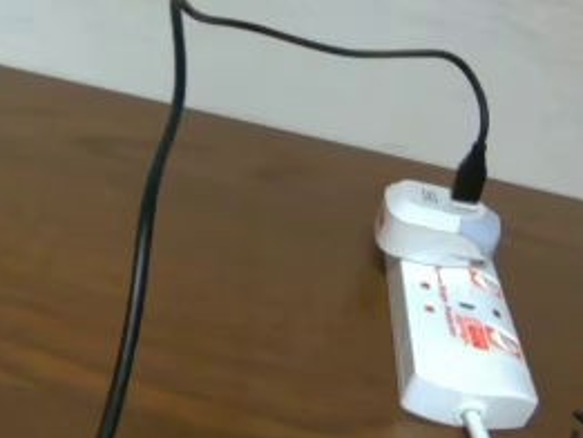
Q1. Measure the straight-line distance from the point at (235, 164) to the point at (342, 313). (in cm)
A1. 17

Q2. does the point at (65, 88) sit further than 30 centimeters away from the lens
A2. Yes.

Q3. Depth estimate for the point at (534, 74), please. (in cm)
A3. 61

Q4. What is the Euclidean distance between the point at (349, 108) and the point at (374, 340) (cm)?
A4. 27

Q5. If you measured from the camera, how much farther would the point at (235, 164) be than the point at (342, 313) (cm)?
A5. 13

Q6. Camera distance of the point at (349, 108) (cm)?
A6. 62

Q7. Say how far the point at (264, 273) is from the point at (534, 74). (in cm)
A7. 31

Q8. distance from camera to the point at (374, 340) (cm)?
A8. 40

